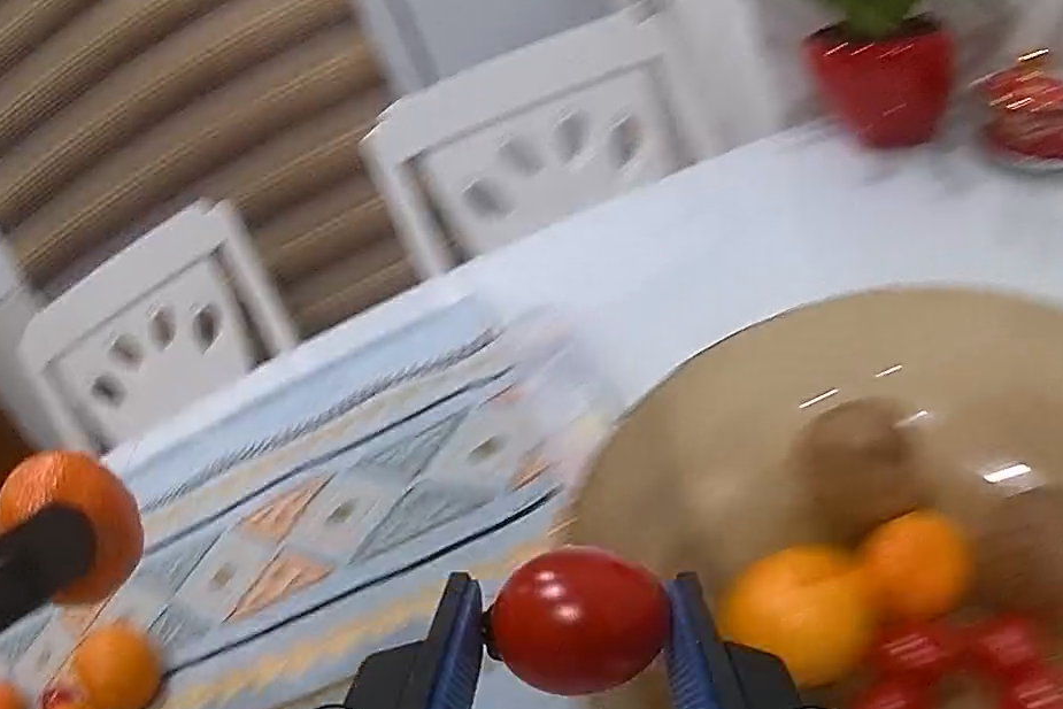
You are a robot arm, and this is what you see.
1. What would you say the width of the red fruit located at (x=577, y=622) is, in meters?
0.027
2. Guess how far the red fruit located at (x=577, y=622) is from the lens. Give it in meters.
0.108
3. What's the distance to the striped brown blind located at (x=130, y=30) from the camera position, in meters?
1.389
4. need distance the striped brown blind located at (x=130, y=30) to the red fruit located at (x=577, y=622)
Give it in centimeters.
201.2
